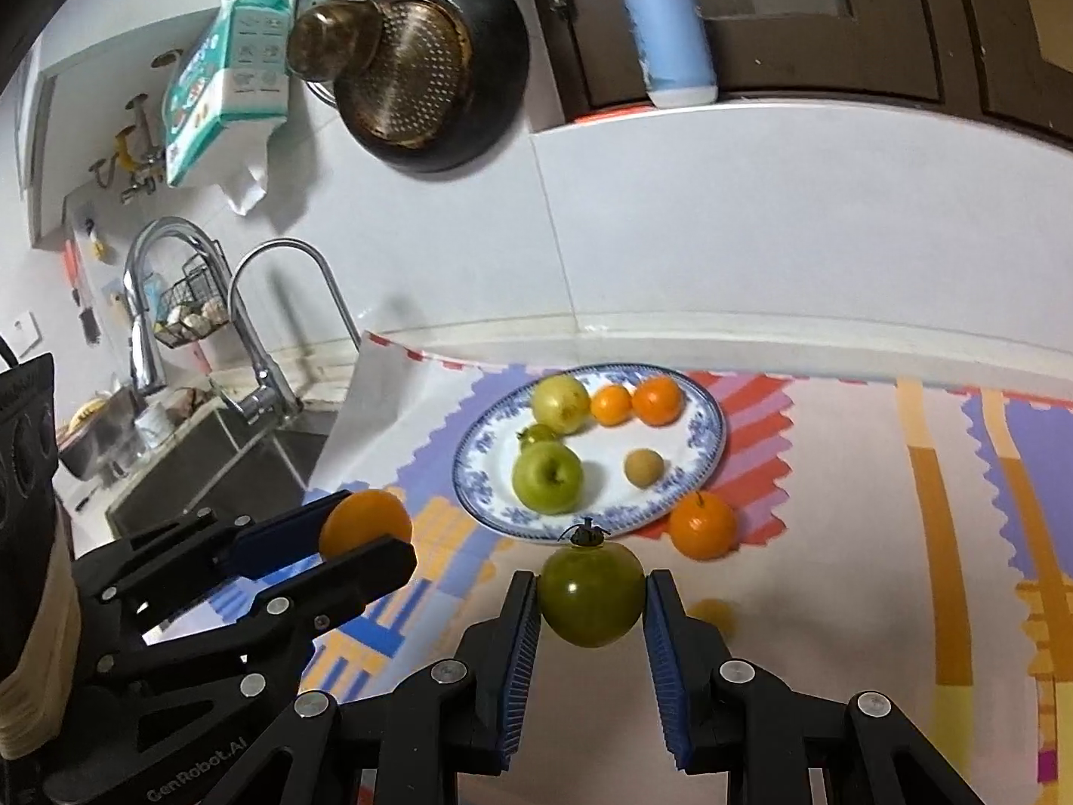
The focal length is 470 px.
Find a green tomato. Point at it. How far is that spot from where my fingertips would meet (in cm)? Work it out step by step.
Where the fingertips would meet: pixel (595, 586), depth: about 12.9 cm
Green tomato: pixel (590, 594), depth: about 10.6 cm
Forward = object depth - fingertip depth = 10.6 - 12.9 = -2.3 cm
Right of the fingertips: about -0.1 cm
Down from the fingertips: about -0.5 cm
Total distance = sqrt(forward^2 + right^2 + down^2) = sqrt((-2.3)^2 + (-0.1)^2 + (-0.5)^2) = 2.4 cm
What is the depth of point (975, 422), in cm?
29.6
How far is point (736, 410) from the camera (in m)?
0.38
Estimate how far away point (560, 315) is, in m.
0.46
